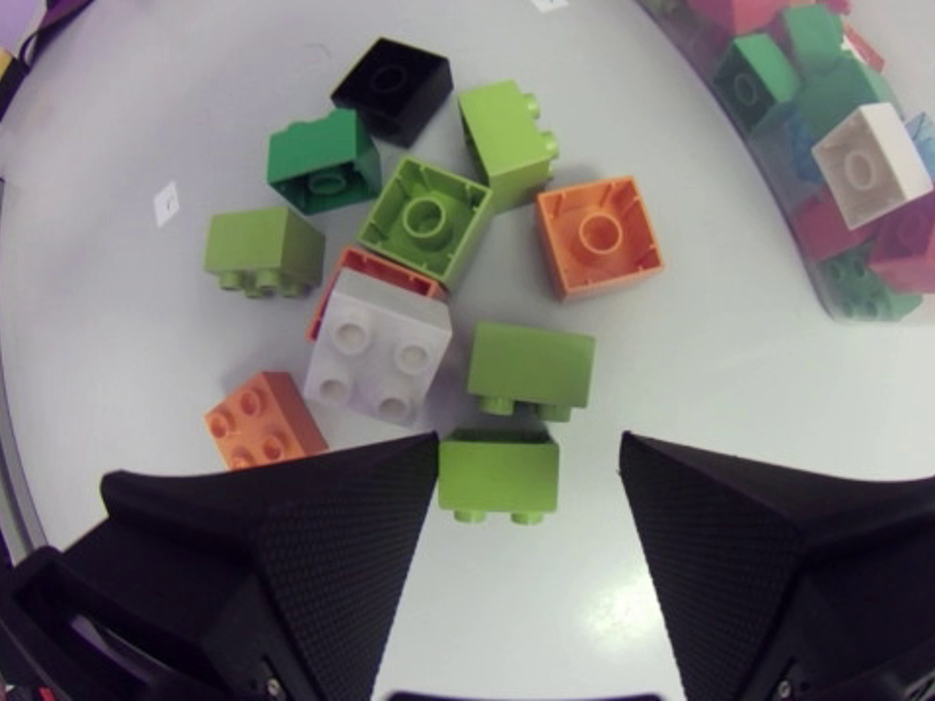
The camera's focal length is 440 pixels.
What would you say the width of the neighbour lime brick is? Report lengths in inches.

Roughly 0.7 in.

How long is the neighbour lime brick, measured along its longest visible side? Report lengths in inches.

Roughly 1.2 in.

